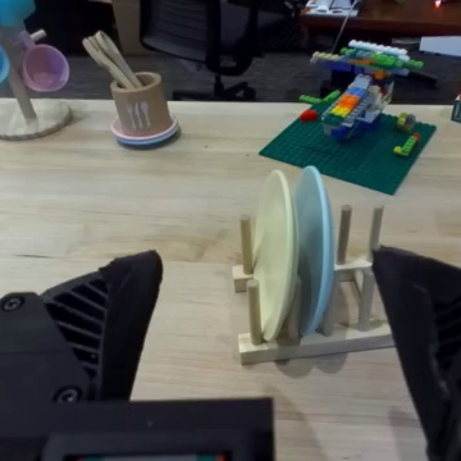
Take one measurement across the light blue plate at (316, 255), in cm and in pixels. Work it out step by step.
True size ≈ 10.1 cm
Edge pixels: (311, 166), (318, 324)
Size in the image = √((318 − 311)² + (324 − 166)²) = 158 px
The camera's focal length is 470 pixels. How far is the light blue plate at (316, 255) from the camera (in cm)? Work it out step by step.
Distance = focal length × true size ÷ size in the image = 470 × 10.1 ÷ 158 = 30.0 cm
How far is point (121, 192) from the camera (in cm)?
48.7
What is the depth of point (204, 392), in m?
0.311
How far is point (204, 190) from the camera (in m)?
0.487
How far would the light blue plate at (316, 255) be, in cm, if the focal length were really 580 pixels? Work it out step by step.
Distance = focal length × true size ÷ size in the image = 580 × 10.1 ÷ 158 = 37.1 cm
